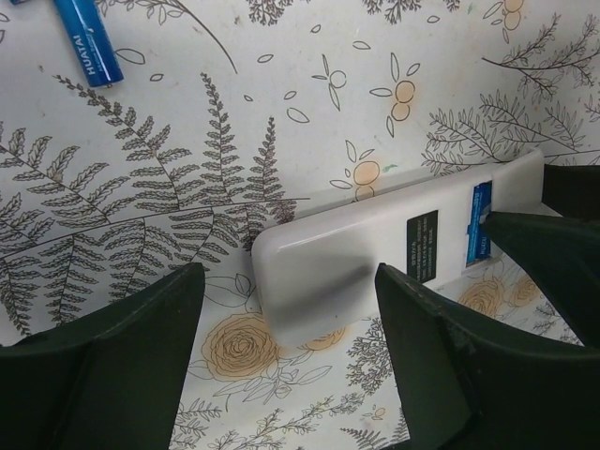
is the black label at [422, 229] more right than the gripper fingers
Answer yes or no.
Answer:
Yes.
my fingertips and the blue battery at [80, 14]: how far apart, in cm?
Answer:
Roughly 10.7 centimeters.
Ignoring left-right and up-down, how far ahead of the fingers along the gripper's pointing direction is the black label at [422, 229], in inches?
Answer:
Roughly 0.8 inches.
